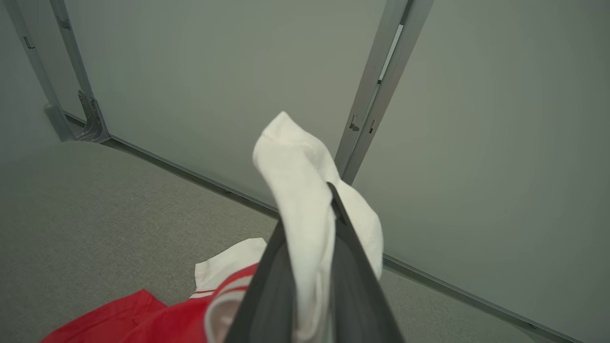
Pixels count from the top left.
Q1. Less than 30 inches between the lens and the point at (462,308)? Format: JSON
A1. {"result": true}

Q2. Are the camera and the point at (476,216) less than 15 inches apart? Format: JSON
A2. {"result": false}

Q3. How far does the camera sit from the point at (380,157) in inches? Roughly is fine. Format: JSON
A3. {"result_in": 23}

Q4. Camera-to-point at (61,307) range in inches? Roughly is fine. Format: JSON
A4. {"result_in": 10}

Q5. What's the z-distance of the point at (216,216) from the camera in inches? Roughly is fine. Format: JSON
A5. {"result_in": 16}

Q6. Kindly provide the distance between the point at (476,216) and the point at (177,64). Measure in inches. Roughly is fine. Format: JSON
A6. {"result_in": 34}

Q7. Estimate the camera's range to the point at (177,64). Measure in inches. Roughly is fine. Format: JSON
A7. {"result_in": 25}

